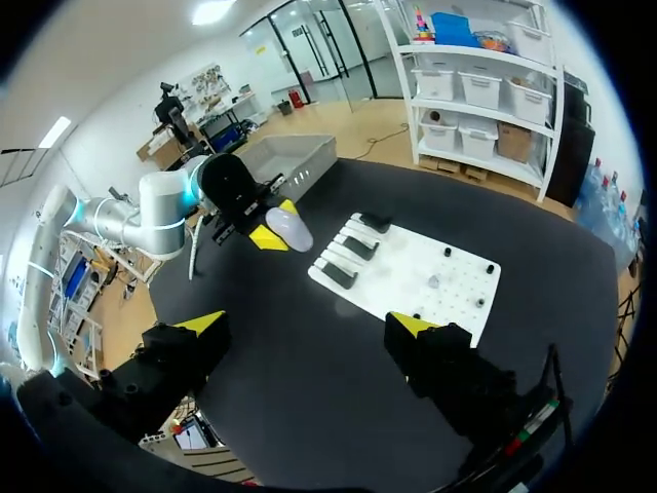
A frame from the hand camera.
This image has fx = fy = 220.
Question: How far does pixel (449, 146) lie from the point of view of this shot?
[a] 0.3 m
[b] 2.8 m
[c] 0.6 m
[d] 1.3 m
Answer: [d]

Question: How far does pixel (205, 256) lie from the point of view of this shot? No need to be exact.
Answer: 0.5 m

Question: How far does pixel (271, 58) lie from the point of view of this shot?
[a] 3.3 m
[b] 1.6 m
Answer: [a]

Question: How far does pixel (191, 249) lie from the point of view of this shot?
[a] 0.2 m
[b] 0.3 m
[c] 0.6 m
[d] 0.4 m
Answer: [c]

